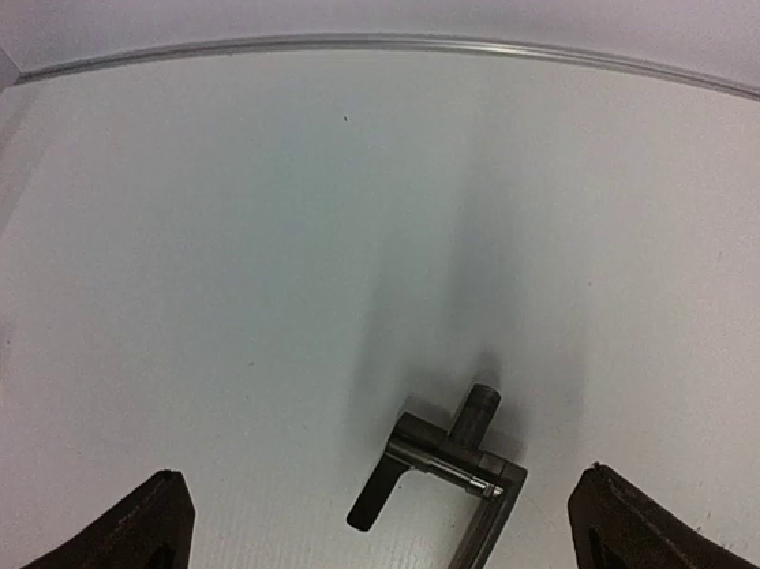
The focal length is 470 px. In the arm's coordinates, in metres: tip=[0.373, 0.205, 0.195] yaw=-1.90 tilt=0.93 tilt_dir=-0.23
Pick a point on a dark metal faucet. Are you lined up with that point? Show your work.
Dark metal faucet: pixel (419, 445)
Where the gripper would land if lowered straight down: (427, 488)
Gap right in the picture ≈ -0.002 m
Gap up in the picture ≈ 0.026 m
Picture right, in the arm's axes = (cos(yaw), sin(yaw)) = (cos(-1.90), sin(-1.90)) = (-0.323, -0.946)
Picture up, in the arm's axes = (-sin(yaw), cos(yaw)) = (0.946, -0.323)
Move = gap right * picture right + gap up * picture up = -0.002 * (-0.323, -0.946) + 0.026 * (0.946, -0.323) = (0.025, -0.007) m
New position = tip + move = (0.373, 0.205) + (0.025, -0.007) = (0.398, 0.198) m
Length of the move = sqrt(0.025^2 + (-0.007)^2) = 0.026 m
Lined up (within 0.02 m)? 0.026 >= 0.02, so no
